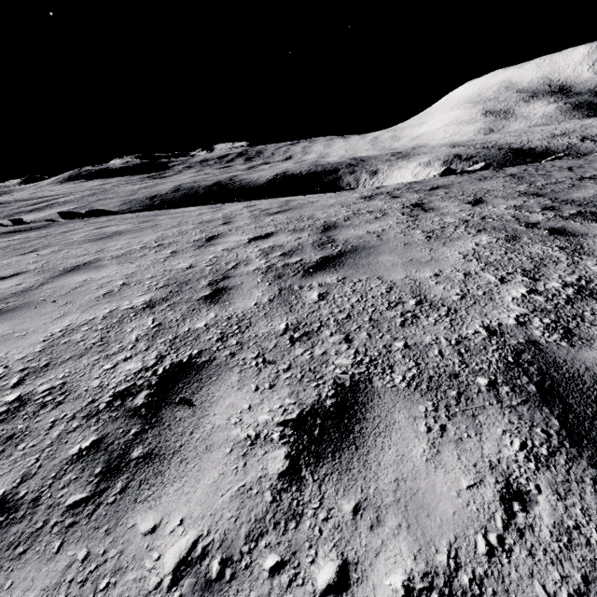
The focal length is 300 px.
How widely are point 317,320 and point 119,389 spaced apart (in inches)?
56.7

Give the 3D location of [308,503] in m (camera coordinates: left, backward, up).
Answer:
(-0.04, -1.16, -0.80)

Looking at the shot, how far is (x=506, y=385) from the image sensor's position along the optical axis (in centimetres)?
157

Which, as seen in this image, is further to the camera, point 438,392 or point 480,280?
point 480,280

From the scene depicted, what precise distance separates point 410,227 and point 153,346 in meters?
3.94

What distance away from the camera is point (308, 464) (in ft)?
4.28

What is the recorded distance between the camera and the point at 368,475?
123 centimetres

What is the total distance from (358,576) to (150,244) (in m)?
5.88

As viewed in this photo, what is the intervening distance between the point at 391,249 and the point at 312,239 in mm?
1341

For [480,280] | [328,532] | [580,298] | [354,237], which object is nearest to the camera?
[328,532]

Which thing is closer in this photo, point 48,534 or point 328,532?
point 328,532

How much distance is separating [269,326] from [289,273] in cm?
112

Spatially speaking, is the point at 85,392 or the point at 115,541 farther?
the point at 85,392

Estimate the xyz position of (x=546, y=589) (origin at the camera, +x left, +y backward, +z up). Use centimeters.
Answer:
(-72, -87, -85)

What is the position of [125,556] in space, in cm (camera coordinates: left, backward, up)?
(62, -107, -92)

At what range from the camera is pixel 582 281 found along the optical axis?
8.11 feet

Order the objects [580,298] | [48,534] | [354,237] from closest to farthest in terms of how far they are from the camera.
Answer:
[48,534], [580,298], [354,237]

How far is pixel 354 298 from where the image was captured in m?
2.65

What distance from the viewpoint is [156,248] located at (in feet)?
17.4

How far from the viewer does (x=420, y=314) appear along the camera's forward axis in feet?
7.53

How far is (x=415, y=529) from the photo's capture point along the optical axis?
1.04 metres

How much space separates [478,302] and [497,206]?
3.81 meters

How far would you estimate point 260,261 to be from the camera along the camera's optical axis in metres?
3.92
